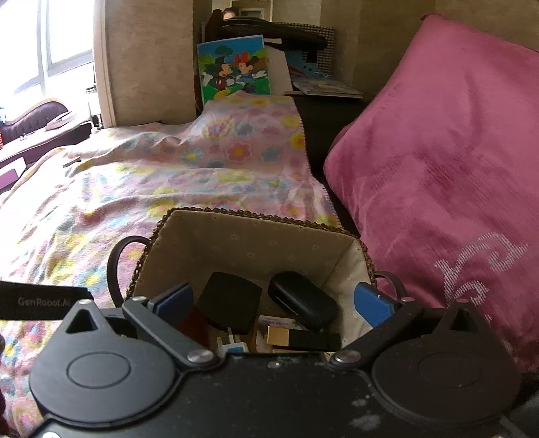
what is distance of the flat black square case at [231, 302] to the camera 27.2 centimetres.
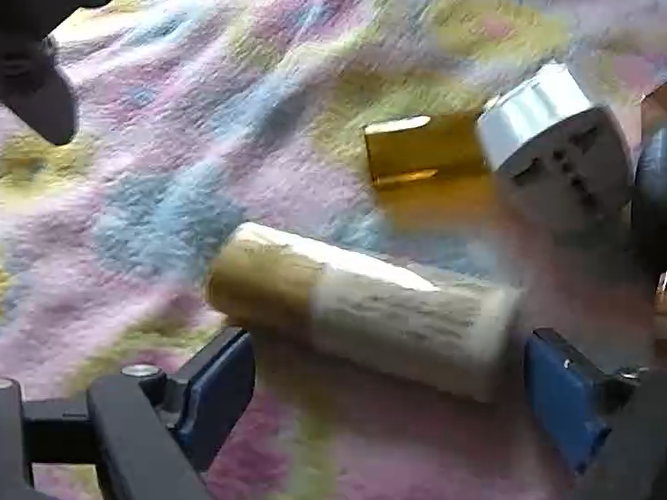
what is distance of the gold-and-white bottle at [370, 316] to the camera 15.9 centimetres.
